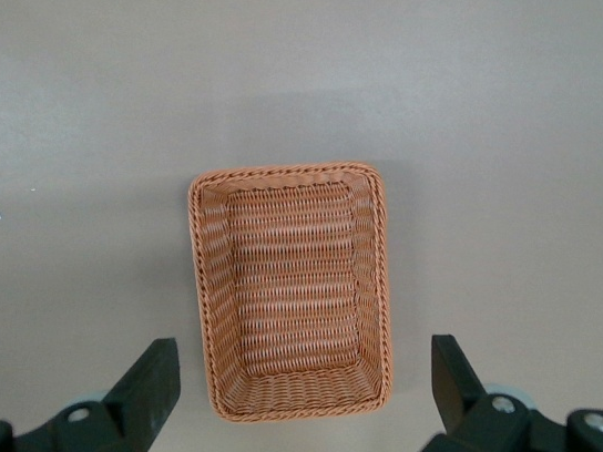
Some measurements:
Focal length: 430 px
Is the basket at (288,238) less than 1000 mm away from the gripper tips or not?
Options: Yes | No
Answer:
Yes
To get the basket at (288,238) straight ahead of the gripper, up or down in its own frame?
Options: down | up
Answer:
down
